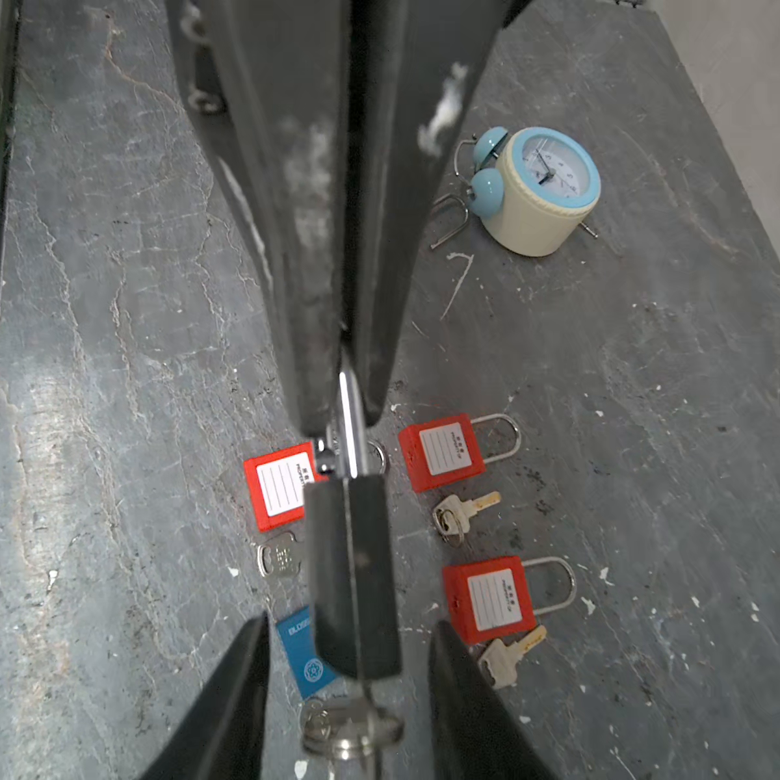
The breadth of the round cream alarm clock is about 103 millimetres.
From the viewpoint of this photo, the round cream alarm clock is 326 millimetres away.
